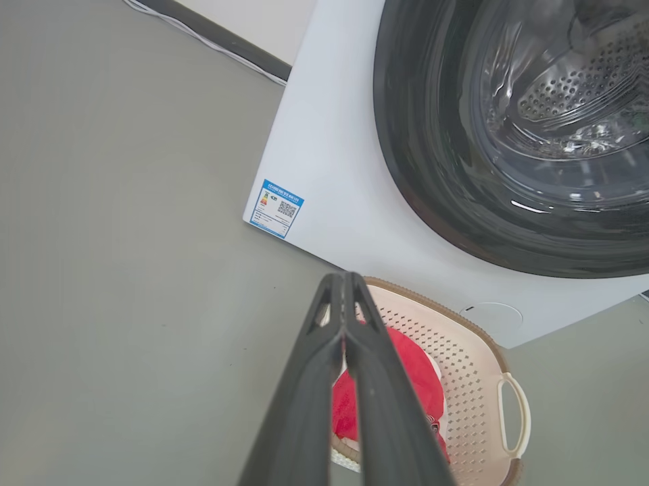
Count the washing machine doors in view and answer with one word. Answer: One
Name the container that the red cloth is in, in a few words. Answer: A laundry basket
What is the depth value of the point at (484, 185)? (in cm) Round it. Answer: 36 cm
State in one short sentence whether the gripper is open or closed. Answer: The gripper is closed.
